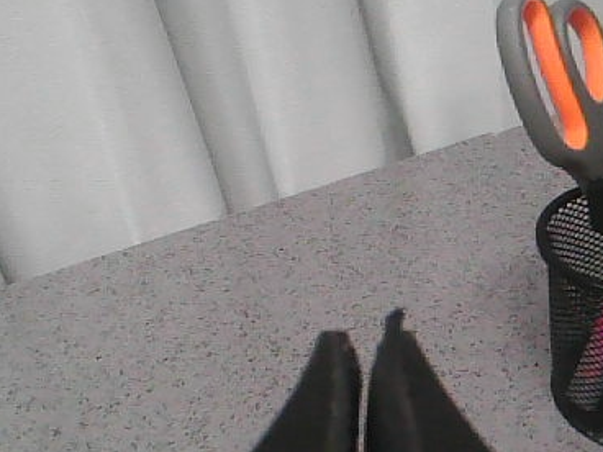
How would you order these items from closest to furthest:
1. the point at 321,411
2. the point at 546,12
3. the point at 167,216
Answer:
the point at 321,411 → the point at 546,12 → the point at 167,216

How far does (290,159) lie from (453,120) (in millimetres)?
136

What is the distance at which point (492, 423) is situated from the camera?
0.401m

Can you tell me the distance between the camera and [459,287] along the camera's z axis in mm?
491

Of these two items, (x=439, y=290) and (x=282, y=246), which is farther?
(x=282, y=246)

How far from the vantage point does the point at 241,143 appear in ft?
1.998

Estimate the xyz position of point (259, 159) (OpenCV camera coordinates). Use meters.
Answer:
(-0.032, -0.050, 0.615)

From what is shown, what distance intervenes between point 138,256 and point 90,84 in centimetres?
13.1

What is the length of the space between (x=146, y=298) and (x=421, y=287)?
0.590ft

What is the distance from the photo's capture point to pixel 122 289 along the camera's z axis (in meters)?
0.557

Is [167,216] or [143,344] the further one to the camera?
[167,216]

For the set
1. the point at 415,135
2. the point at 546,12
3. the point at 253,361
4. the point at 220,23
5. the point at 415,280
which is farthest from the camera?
the point at 415,135

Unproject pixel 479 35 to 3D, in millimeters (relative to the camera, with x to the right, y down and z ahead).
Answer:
(134, -144, 592)

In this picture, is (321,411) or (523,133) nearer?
(321,411)

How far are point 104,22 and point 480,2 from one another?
26.7 cm

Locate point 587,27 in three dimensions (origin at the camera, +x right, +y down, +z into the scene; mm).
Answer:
(121, -84, 329)

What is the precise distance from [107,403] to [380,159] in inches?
11.03

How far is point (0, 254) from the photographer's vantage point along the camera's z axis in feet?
1.978

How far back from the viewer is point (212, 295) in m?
0.532

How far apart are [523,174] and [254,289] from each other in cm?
21.5

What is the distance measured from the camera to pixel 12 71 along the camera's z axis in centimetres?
53.9

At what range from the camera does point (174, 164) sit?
0.573 m

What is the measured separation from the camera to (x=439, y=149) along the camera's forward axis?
0.637 m
